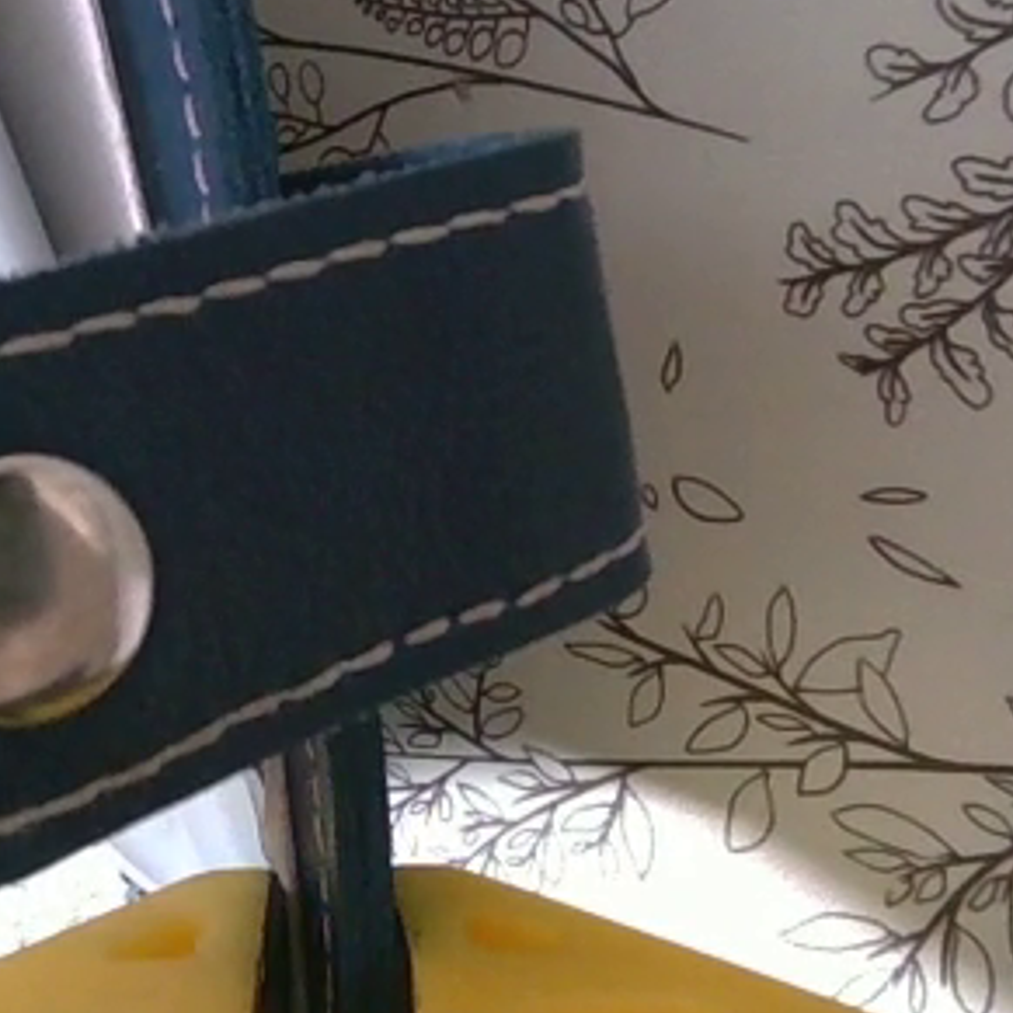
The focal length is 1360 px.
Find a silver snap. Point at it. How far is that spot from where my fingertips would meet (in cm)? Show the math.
Where the fingertips would meet: pixel (333, 927), depth ≈ 9.3 cm
Silver snap: pixel (22, 558), depth ≈ 5.2 cm
Forward = object depth - fingertip depth = 5.2 - 9.3 = -4.1 cm
Right of the fingertips ≈ -1.2 cm
Down from the fingertips ≈ -3.0 cm
Total distance = √(forward² + right² + down²) = √((-4.1)² + (-1.2)² + (-3.0)²) = 5.2 cm
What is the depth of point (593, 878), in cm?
10.9
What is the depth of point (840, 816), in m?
0.10
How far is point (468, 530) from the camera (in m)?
0.06
